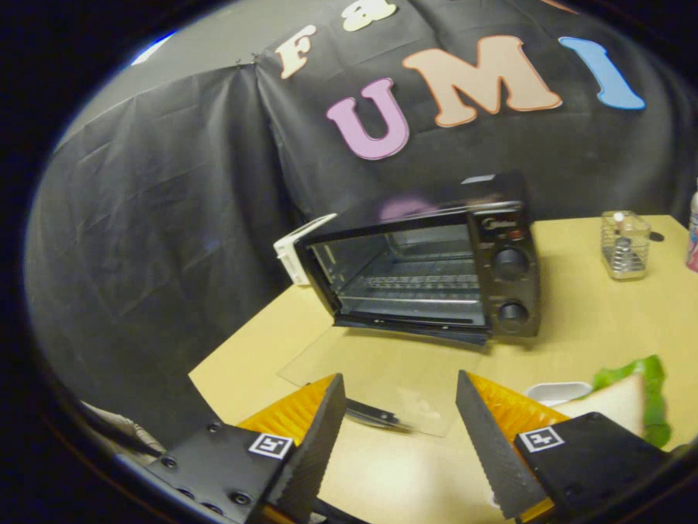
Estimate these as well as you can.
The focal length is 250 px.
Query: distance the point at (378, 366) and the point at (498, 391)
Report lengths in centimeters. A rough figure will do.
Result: 26 cm.
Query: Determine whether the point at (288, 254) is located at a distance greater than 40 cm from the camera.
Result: Yes.
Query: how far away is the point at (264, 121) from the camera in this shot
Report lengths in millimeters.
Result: 937 mm.
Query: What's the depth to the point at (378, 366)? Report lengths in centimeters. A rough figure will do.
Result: 33 cm.
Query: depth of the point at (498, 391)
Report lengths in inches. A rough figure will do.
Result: 4 in.
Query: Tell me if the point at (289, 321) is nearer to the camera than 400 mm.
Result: No.
